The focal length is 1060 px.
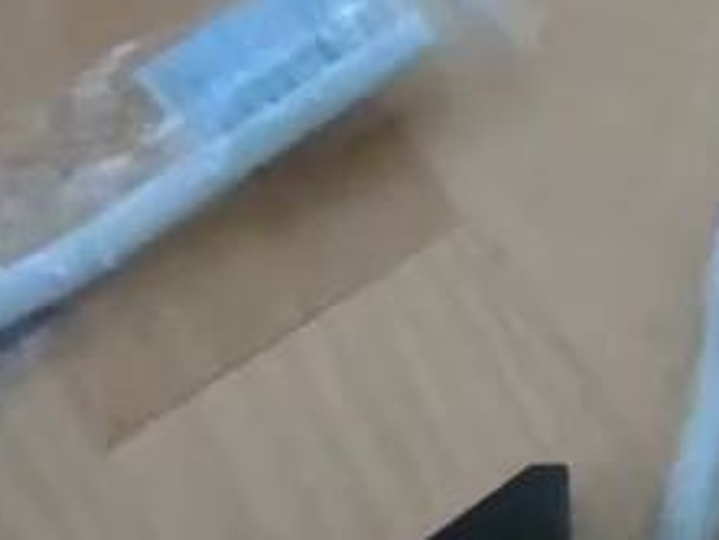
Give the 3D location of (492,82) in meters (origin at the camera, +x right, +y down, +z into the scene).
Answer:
(0.018, -0.024, 0.138)

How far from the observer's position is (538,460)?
4.64 inches

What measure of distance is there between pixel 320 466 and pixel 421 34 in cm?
5.4

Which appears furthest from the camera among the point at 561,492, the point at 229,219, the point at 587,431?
the point at 229,219

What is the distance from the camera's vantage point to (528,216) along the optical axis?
13.0 cm

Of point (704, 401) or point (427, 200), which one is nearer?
point (704, 401)

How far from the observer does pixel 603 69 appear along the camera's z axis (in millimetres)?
134

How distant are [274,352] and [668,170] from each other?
53 mm

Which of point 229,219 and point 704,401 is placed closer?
point 704,401

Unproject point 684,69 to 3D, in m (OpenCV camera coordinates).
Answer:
(0.042, -0.026, 0.131)

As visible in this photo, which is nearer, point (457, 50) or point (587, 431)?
point (587, 431)

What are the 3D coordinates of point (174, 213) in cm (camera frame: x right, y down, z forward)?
(-2.1, -0.7, 13.7)

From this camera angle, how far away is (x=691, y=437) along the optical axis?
0.370 feet

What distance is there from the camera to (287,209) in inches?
5.47

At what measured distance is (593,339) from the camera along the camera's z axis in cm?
12.1

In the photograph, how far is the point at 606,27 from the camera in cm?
13.6

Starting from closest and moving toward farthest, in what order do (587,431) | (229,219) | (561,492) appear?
(561,492) < (587,431) < (229,219)

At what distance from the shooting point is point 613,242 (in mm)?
125

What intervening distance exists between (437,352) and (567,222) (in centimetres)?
2.3

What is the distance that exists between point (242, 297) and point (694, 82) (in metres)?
0.063

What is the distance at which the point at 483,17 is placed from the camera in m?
0.142

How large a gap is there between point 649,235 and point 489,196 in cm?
2.1
